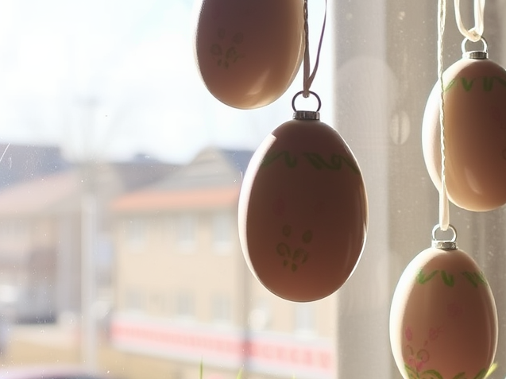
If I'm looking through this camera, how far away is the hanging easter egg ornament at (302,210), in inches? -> 21.7
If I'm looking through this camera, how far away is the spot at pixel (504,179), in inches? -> 23.3
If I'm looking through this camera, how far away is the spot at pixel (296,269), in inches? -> 21.7
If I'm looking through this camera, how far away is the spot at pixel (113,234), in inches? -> 26.1
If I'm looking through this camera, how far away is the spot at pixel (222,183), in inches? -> 26.7
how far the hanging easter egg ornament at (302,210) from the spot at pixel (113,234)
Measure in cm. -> 13.6
